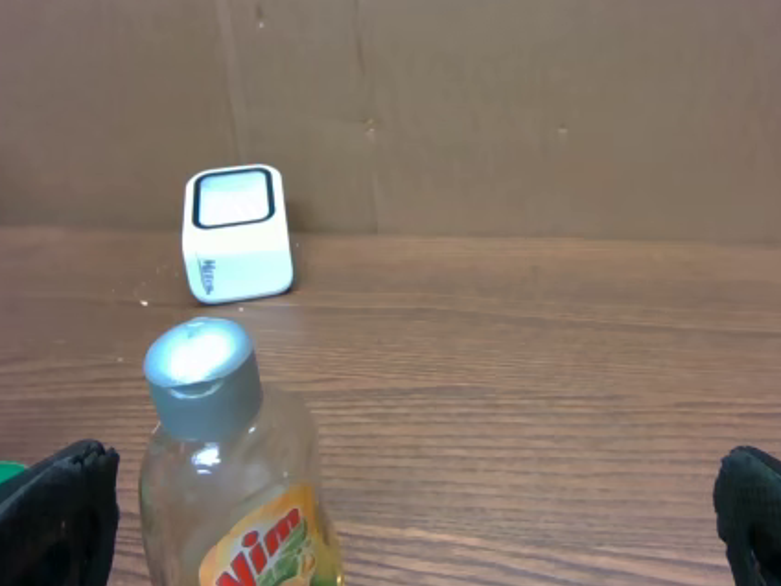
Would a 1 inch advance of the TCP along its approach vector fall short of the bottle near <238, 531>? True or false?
true
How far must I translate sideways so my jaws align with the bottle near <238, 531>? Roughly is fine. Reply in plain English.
Relative to the jaws, the side-to-side position of the bottle near <238, 531> is 2 inches left.
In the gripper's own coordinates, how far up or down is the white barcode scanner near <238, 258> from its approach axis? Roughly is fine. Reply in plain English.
The TCP, moving up or down in the gripper's frame to center on the white barcode scanner near <238, 258>, needs to go 6 inches down.
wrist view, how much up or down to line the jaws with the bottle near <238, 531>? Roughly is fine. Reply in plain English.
In the wrist camera image, the vertical offset of the bottle near <238, 531> from the gripper's pointing line is 3 inches down.
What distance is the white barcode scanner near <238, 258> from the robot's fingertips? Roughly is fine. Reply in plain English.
From the end effector fingertips to the white barcode scanner near <238, 258> it is 18 inches.
